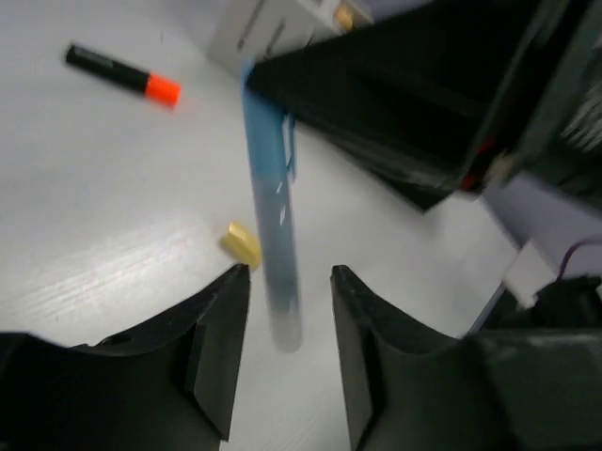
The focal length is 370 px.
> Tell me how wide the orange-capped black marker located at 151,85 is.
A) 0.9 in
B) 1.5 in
A
